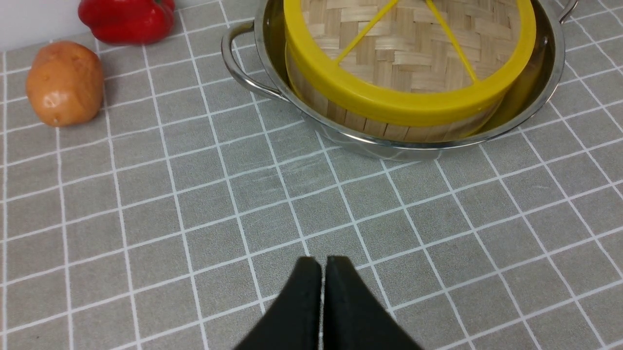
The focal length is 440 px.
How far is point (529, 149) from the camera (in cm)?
42.2
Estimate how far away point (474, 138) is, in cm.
34.3
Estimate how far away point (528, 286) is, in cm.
35.9
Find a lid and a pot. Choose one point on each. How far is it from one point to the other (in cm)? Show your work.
Lid: pixel (414, 61), depth: about 35.6 cm
Pot: pixel (531, 91), depth: about 38.3 cm
Difference across the image: about 10.9 cm
Depth difference = 38.3 - 35.6 = 2.7 cm
Total distance = sqrt(difference across the image^2 + depth difference^2) = sqrt(10.9^2 + 2.7^2) = 11.2 cm
